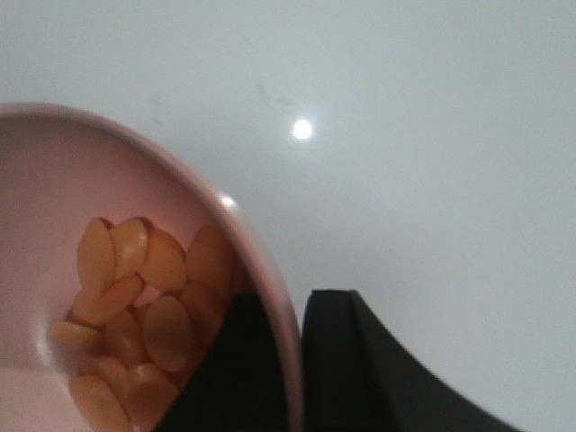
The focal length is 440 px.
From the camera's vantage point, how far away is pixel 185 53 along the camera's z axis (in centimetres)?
32.8

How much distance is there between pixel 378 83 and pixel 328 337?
24.2cm

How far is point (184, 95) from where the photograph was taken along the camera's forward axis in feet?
1.036

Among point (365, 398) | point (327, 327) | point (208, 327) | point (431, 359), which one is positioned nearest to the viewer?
point (365, 398)

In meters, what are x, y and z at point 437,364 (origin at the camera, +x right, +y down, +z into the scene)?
(0.082, 0.085, 0.240)

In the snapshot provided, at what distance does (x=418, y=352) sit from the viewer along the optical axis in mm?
243

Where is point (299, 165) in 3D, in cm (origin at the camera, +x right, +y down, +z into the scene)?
(0.9, -2.6, 28.9)

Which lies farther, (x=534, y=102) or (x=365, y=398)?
(x=534, y=102)

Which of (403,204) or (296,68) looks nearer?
(403,204)

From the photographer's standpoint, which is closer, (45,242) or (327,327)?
(327,327)

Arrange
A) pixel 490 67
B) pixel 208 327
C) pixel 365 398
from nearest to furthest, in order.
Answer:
pixel 365 398 → pixel 208 327 → pixel 490 67

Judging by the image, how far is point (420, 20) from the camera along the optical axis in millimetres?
317

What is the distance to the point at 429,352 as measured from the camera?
0.796ft

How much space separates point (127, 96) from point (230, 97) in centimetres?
7.6

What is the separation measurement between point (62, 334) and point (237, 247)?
0.408 feet

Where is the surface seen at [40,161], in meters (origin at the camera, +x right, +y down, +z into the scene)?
(-0.069, -0.012, 0.127)

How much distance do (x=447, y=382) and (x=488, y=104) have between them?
0.174 meters

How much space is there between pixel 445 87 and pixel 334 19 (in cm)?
9.5

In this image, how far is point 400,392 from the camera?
0.238 feet

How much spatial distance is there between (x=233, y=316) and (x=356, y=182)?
190 mm

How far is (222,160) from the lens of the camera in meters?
0.295

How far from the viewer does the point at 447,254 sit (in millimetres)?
260

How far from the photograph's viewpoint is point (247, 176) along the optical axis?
28.9 cm
